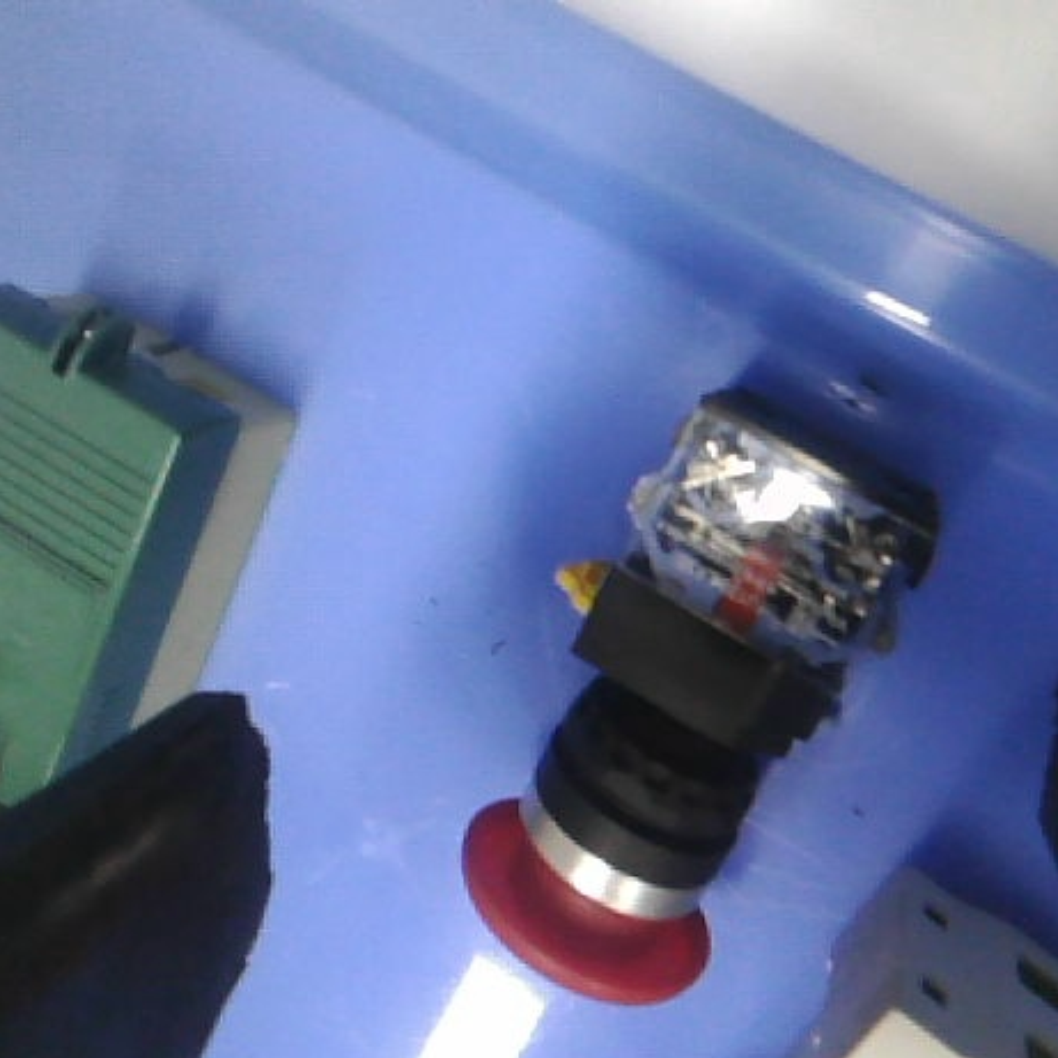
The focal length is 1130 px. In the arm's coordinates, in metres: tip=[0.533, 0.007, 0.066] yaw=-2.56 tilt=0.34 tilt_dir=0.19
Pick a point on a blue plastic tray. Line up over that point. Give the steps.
Blue plastic tray: pixel (460, 223)
Spot straight below the gripper: (705, 744)
Gap right in the image ≈ -0.046 m
Gap up in the image ≈ 0.060 m
Image right, in the arm's axes = (cos(yaw), sin(yaw)) = (cos(-2.56), sin(-2.56)) = (-0.836, -0.549)
Image up, in the arm's axes = (-sin(yaw), cos(yaw)) = (0.549, -0.836)
Move = gap right * image right + gap up * image up = -0.046 * (-0.836, -0.549) + 0.060 * (0.549, -0.836) = (0.071, -0.025) m
Target = tip + move = (0.533, 0.007) + (0.071, -0.025) = (0.604, -0.018) m
Distance to move = sqrt(0.071^2 + (-0.025)^2) = 0.075 m
Lined up already (within 0.02 m)? 0.075 >= 0.02, so no
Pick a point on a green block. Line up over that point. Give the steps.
Green block: pixel (72, 464)
Spot straight below the gripper: (705, 744)
Gap right in the image ≈ -0.084 m
Gap up in the image ≈ 0.027 m
Image right, in the arm's axes = (cos(yaw), sin(yaw)) = (cos(-2.56), sin(-2.56)) = (-0.836, -0.549)
Image up, in the arm's axes = (-sin(yaw), cos(yaw)) = (0.549, -0.836)
Move = gap right * image right + gap up * image up = -0.084 * (-0.836, -0.549) + 0.027 * (0.549, -0.836) = (0.085, 0.024) m
Target = tip + move = (0.533, 0.007) + (0.085, 0.024) = (0.618, 0.031) m
Distance to move = sqrt(0.085^2 + 0.024^2) = 0.088 m
Lined up already (within 0.02 m)? 0.088 >= 0.02, so no
